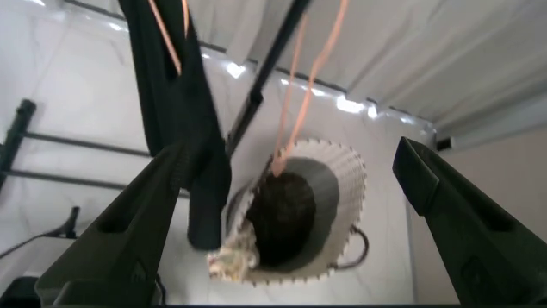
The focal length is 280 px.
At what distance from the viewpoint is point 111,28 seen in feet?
3.94

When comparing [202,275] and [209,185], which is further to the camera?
[202,275]

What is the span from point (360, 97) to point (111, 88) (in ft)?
3.82

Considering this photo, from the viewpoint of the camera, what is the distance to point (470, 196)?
0.466ft

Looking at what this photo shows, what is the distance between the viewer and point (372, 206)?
1371 millimetres

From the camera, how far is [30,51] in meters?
1.07

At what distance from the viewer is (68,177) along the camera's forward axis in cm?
98.7

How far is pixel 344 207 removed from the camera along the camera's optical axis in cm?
92.0

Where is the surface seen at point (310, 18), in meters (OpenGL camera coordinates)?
(0.145, 0.529, -1.089)

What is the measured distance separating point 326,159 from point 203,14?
815 millimetres

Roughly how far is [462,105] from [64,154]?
5.973ft

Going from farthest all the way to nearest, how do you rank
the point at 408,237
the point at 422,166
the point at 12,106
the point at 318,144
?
1. the point at 408,237
2. the point at 12,106
3. the point at 318,144
4. the point at 422,166

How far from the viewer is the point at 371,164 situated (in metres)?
1.45

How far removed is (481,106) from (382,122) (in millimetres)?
468

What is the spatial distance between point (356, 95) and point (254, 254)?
1.04 m

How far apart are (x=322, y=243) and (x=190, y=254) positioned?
1.640 feet

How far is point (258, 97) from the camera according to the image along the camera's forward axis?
1.608ft

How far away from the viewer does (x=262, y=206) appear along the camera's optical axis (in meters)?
1.17

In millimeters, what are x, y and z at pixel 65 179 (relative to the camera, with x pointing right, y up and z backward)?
(-746, -90, -982)

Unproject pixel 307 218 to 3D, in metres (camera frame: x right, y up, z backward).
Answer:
(0.137, -0.259, -1.118)

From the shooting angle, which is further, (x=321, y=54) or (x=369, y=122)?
(x=369, y=122)

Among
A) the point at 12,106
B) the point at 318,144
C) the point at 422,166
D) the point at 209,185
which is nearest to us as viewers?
the point at 422,166

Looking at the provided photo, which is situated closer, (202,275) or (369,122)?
(202,275)
